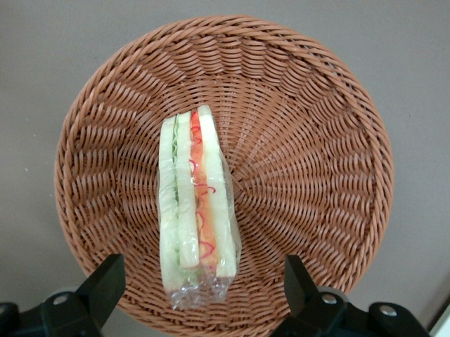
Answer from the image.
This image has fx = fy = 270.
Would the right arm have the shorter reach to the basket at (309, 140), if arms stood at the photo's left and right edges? yes
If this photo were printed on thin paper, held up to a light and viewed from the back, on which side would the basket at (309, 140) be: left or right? left
